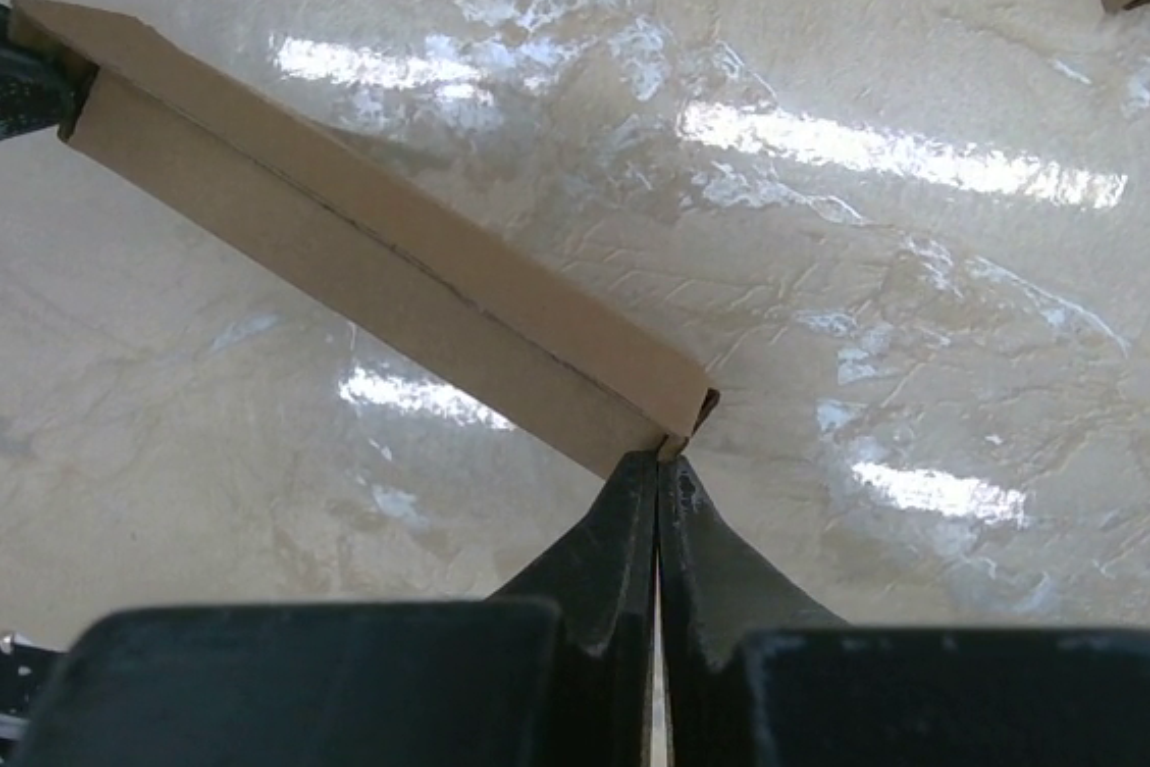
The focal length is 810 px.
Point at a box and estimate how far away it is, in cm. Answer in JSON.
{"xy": [361, 239], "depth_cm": 14.7}
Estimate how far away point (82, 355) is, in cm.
24.5
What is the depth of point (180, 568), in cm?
25.4
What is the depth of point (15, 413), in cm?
25.0
